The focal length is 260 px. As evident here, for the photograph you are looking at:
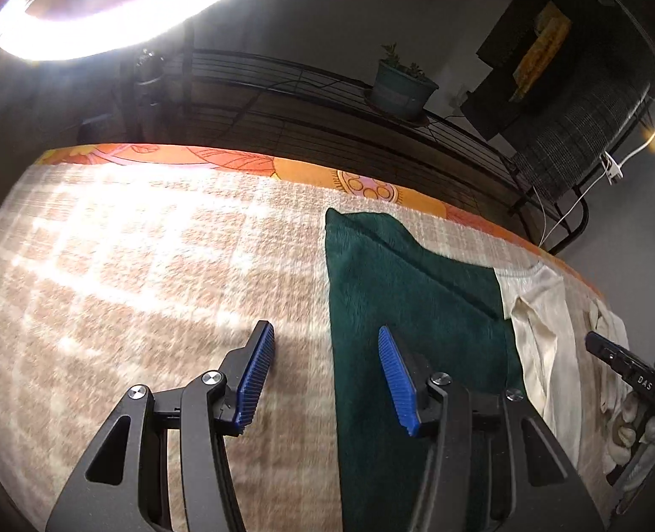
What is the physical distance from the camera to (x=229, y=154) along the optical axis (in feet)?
0.632

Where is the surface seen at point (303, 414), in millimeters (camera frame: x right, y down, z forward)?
(-12, 74, 115)

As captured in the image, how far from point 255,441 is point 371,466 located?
6.2 centimetres

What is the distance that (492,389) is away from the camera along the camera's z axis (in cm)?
14.2

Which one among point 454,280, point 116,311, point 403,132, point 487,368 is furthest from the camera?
point 403,132

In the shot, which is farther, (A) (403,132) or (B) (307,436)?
(A) (403,132)

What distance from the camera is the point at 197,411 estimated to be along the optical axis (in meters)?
0.062

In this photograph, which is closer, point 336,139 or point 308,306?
point 308,306

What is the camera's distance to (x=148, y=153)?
0.169 metres

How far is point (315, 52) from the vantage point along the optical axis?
797 millimetres

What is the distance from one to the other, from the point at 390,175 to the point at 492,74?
0.499m

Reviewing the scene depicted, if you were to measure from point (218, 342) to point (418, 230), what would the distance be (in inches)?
6.75

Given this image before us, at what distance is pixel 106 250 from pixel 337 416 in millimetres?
171

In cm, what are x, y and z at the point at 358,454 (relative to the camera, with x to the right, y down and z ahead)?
(1.6, 9.8, 10.8)

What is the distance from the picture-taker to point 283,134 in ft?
2.356

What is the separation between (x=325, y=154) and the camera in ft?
2.391

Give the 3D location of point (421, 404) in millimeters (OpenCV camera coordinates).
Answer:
(31, 45, 72)

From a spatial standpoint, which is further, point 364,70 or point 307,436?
point 364,70

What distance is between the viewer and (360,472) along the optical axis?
103mm

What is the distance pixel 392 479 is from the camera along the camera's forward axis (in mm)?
104

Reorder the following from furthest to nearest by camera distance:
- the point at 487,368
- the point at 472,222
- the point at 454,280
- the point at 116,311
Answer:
the point at 472,222 → the point at 454,280 → the point at 487,368 → the point at 116,311

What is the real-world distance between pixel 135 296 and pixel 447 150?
2.189 feet

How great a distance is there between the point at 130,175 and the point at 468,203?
41.61 inches
